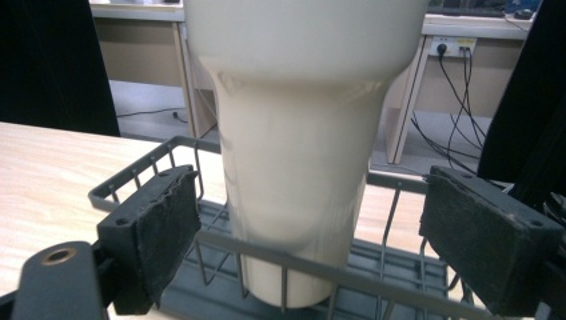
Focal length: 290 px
deeper of the upright cup at <301, 146> and the spot at <335, 38>:
The upright cup at <301, 146>
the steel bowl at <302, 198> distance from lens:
Not in this picture
estimated depth of the spot at <240, 87>:
11 cm
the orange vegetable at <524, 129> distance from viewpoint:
No orange vegetable in this image
